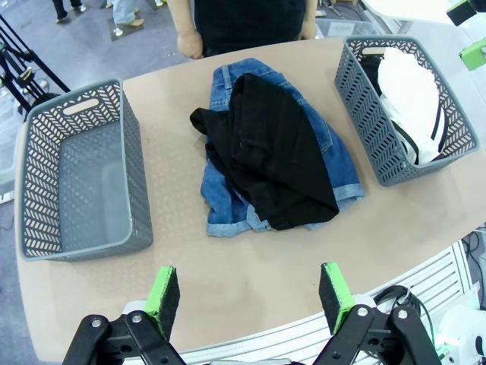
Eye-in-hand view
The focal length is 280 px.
**Question:** Depth reading at the grey basket near [393, 169]?
**Answer:** 441 millimetres

**Question:** Please tell me the depth of the fabric near [231, 216] as seen from the camera.
**Answer:** 460 millimetres

**Question:** I'm curious how long the black garment near [262, 144] is.
**Answer:** 267 millimetres

**Question:** I want to know how far the white garment near [408, 98] is from the camera.
**Answer:** 418 millimetres

